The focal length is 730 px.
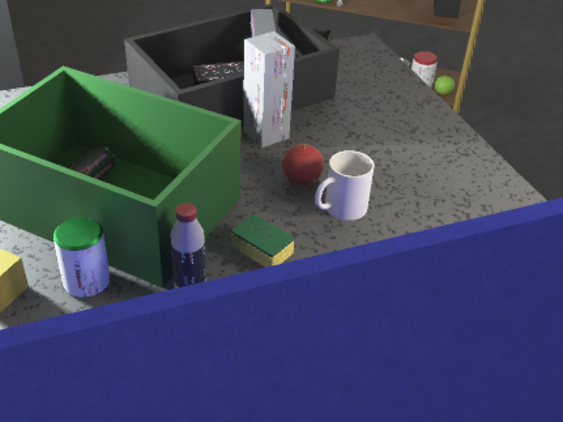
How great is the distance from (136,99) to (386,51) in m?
0.743

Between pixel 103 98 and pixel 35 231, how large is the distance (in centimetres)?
27.9

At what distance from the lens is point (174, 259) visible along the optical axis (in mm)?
1108

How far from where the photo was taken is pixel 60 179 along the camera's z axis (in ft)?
3.647

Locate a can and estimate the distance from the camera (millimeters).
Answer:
[82,256], 1073 millimeters

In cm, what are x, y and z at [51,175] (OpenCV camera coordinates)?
(-35.9, -5.5, 111.6)

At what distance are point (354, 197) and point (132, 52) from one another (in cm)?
59.7

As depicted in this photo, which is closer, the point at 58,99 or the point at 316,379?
the point at 316,379

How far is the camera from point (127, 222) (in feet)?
3.606

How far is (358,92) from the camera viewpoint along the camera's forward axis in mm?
1641

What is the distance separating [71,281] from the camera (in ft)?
3.633

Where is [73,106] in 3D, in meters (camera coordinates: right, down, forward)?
(-0.400, -0.201, 1.379)

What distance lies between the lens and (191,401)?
2.264ft

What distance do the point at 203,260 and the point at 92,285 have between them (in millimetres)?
177

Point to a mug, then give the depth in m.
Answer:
(345, 188), 1.259 m

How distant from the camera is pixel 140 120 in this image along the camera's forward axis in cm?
132.0

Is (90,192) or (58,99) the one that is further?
(58,99)

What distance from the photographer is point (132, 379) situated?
2.093ft

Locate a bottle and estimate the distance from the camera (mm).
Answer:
[187, 247], 1079 mm
